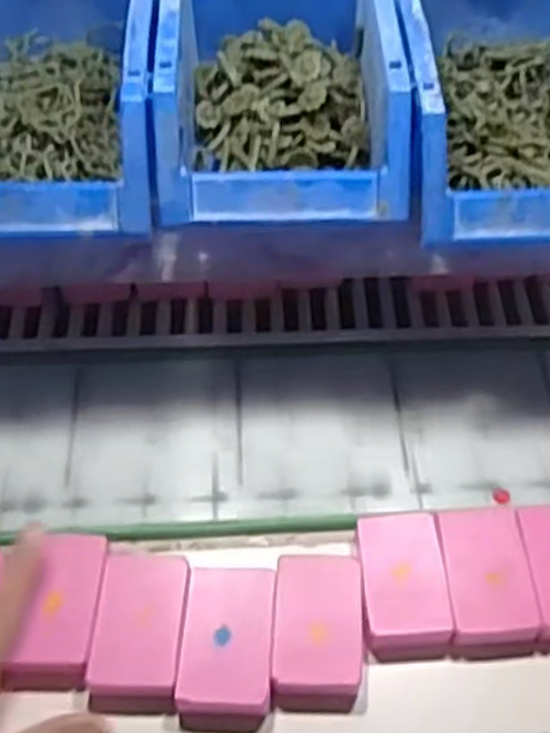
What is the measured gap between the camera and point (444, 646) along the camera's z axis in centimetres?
43.6

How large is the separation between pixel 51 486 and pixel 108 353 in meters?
0.099

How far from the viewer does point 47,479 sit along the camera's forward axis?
1.621ft

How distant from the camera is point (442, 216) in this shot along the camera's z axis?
42.4cm

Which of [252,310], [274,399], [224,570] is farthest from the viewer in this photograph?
[252,310]

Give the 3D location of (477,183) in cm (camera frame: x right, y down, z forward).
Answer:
(10.6, -9.5, 45.3)

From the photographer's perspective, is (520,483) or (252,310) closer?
(520,483)

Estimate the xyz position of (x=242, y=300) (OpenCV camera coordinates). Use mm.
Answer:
(-20, -43, 585)

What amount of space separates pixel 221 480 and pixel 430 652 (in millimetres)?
147

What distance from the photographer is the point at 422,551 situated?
45.7cm

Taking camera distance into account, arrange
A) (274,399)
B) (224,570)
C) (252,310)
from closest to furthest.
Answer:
1. (224,570)
2. (274,399)
3. (252,310)

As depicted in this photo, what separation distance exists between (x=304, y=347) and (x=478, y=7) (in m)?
0.229

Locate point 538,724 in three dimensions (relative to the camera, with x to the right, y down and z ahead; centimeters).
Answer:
(13.0, 17.6, 42.2)

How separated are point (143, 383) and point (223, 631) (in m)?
0.168

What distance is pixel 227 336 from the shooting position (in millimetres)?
569

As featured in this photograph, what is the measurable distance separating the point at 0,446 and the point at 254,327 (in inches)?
6.77

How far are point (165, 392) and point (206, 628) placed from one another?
154 mm

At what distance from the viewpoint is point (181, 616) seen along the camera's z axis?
17.34 inches

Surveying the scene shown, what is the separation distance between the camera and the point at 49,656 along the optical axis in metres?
0.425

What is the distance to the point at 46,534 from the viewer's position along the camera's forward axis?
45.4 centimetres

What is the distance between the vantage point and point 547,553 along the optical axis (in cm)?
45.5

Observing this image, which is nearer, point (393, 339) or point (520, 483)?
point (520, 483)
